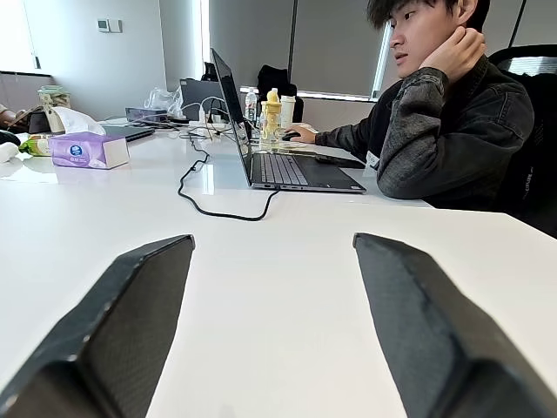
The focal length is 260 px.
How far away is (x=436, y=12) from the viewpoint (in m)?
0.54

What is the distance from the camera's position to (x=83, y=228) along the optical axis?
1.106ft

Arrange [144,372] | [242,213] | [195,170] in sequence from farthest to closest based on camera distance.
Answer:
[195,170] → [242,213] → [144,372]

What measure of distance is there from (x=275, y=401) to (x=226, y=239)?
20.9 cm

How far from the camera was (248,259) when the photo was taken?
1.008 feet

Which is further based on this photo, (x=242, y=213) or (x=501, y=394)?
(x=242, y=213)

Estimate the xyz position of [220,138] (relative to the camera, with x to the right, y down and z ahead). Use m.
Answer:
(-0.233, -0.358, 1.083)

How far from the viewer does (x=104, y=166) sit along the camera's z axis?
568 mm

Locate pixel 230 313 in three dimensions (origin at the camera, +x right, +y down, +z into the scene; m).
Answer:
(-0.041, 0.076, 0.229)

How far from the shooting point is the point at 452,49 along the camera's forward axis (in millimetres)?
515

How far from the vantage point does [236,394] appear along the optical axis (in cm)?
16.7

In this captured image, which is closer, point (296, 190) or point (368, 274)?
point (368, 274)

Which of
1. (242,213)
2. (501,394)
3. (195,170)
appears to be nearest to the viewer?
(501,394)

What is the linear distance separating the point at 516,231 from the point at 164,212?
58.5cm

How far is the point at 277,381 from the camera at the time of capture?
0.18 m

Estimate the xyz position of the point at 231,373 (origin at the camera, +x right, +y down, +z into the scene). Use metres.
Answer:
(-0.031, 0.100, 0.180)

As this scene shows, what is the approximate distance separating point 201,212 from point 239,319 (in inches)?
8.93

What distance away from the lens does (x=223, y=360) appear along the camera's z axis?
18.8cm

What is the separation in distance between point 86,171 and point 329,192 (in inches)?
20.07

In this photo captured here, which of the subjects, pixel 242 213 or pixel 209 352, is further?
pixel 242 213

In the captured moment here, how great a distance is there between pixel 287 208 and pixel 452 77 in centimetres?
43.6

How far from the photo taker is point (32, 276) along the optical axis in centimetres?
24.9

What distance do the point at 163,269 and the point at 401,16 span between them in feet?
2.48
